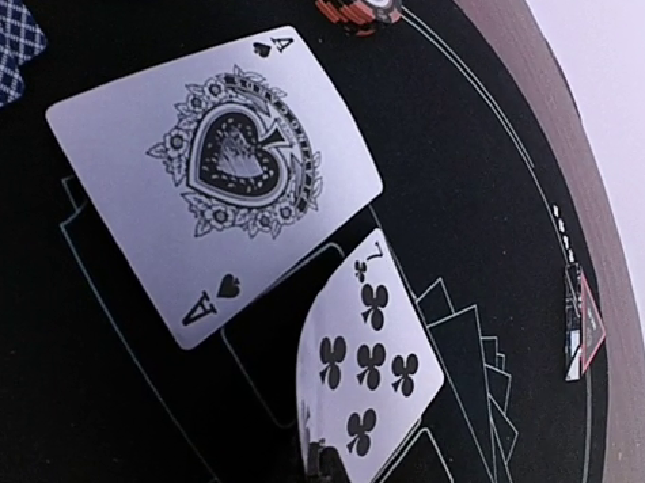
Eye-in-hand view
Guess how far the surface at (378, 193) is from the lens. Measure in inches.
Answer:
6 in or so.
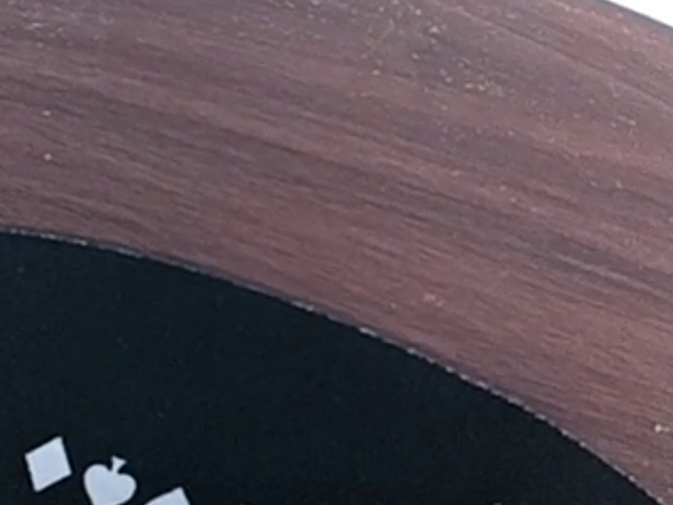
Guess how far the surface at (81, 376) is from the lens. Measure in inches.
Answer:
4 in or so.
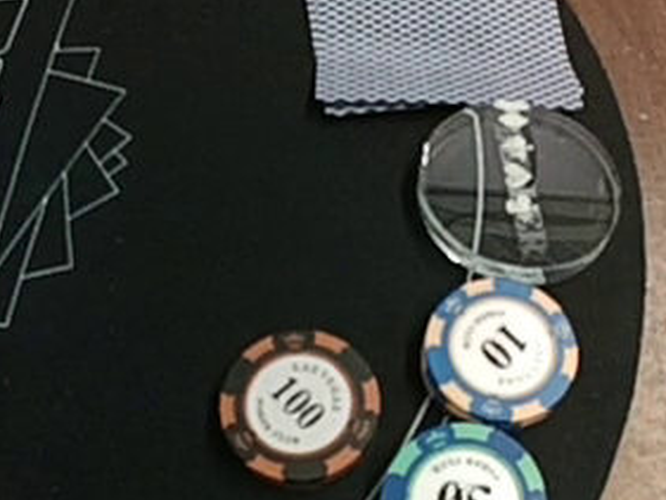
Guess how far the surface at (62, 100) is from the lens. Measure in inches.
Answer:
10 in or so.
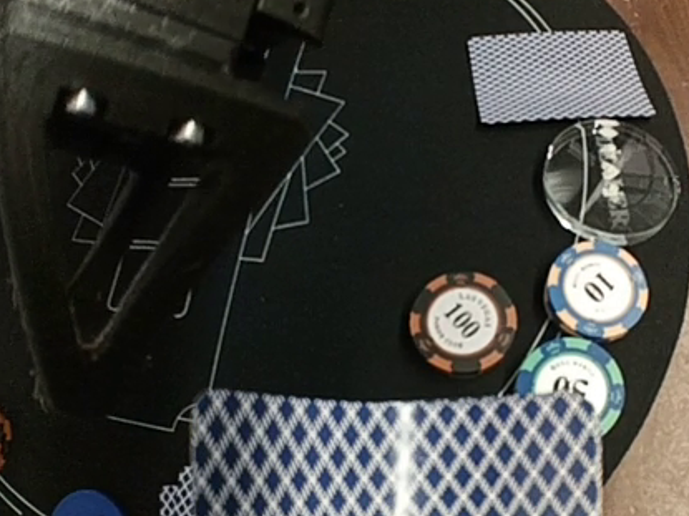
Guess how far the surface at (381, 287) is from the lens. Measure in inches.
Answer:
9 in or so.
